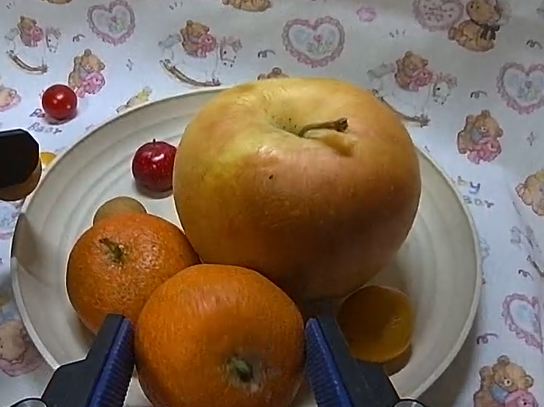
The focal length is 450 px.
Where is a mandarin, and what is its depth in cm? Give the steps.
Location: (125, 271)
Edges: (73, 306), (166, 219)
Span in the image = √((166 - 73)² + (306 - 219)²) = 127 px
Physical span ≈ 4.5 cm
Distance = focal length · physical span / span in the image = 450 · 4.5 / 127 = 15.9 cm
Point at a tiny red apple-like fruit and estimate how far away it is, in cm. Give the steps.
Location: (155, 166)
Edges: (149, 196), (155, 140)
Span in the image = √((155 - 149)² + (196 - 140)²) = 56 px
Physical span ≈ 2.8 cm
Distance = focal length · physical span / span in the image = 450 · 2.8 / 56 = 22.5 cm
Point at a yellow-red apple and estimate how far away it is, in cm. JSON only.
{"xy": [298, 183], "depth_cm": 12.2}
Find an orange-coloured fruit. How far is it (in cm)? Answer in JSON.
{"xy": [379, 319], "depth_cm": 14.5}
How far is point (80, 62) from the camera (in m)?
0.30
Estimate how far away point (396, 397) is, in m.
0.08
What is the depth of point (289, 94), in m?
0.15
